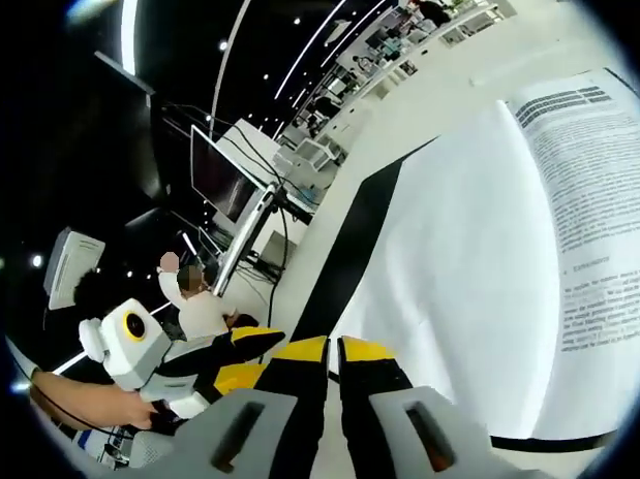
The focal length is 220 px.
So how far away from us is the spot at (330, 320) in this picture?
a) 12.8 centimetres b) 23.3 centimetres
b
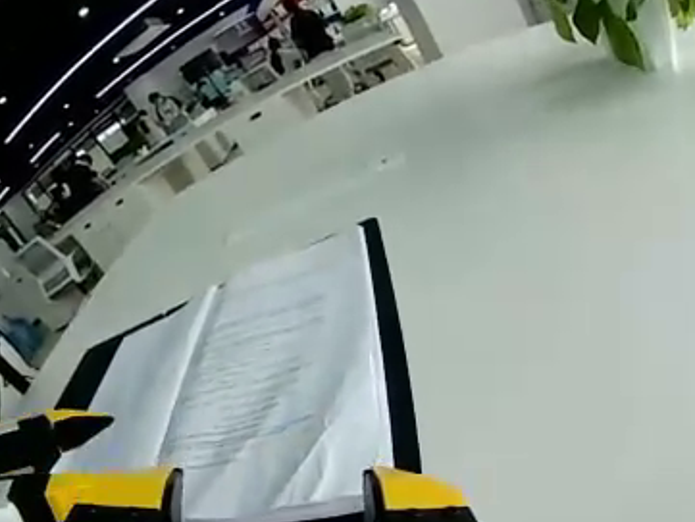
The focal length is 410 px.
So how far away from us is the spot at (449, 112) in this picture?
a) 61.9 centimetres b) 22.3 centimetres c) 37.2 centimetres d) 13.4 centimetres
a
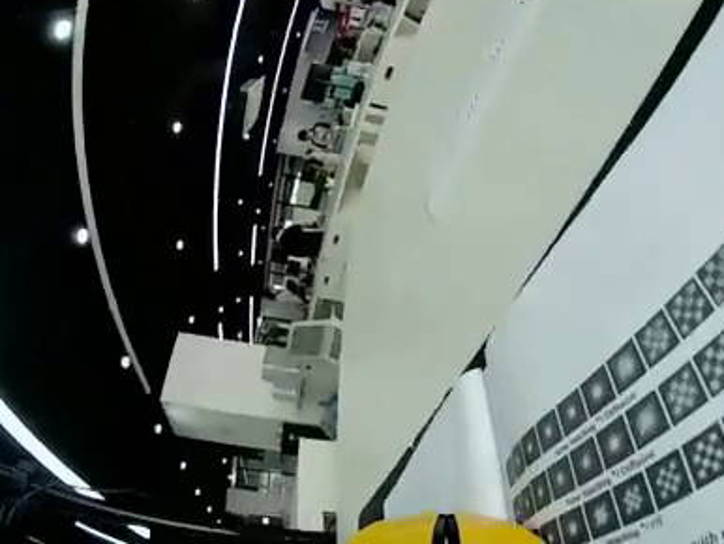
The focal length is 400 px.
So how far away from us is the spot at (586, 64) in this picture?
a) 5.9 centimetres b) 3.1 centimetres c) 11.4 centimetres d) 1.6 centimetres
c
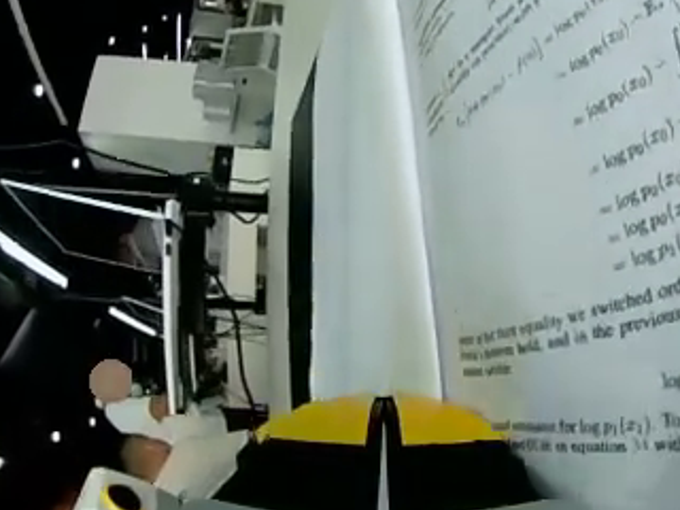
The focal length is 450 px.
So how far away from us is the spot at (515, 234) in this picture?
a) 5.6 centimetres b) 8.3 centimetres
b
